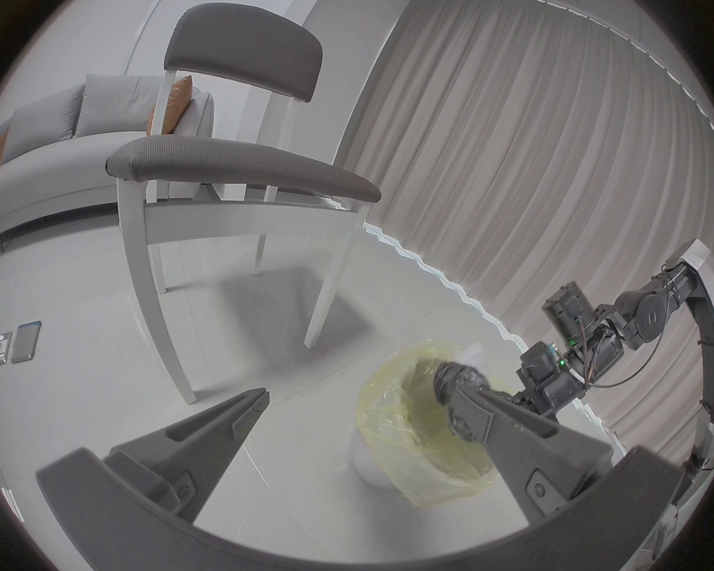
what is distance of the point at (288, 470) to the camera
28.4 centimetres
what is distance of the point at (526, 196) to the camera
97.0 centimetres
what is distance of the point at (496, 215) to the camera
112.5 centimetres
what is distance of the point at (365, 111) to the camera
162.7 centimetres
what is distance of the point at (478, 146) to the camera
113.2 centimetres
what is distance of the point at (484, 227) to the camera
118.1 centimetres
